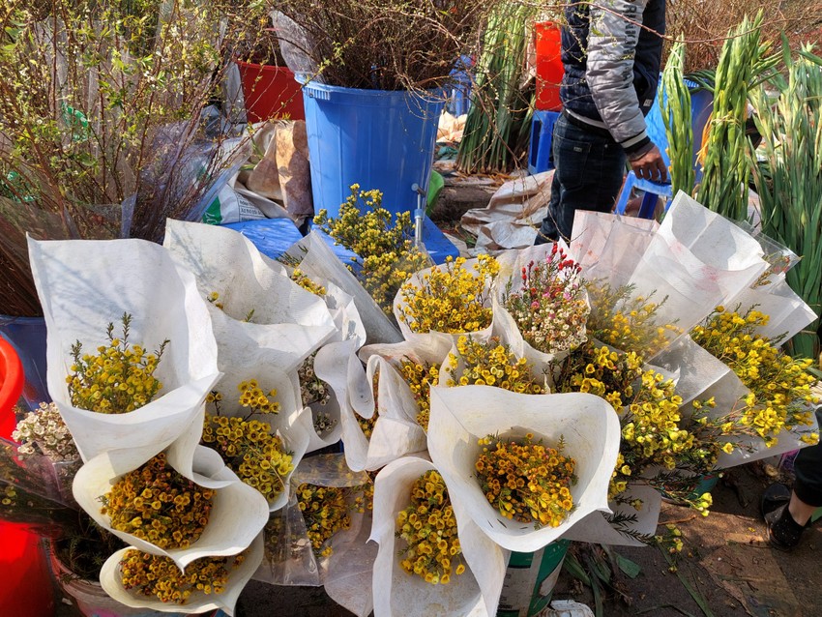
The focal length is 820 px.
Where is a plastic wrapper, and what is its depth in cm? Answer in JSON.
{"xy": [155, 319], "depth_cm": 158.7}
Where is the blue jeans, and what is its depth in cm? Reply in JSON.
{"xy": [580, 176], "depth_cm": 330.8}
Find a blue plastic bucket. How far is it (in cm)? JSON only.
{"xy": [369, 143], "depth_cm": 265.3}
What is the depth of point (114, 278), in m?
1.546
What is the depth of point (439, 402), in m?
1.478
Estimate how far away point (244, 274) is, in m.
1.718
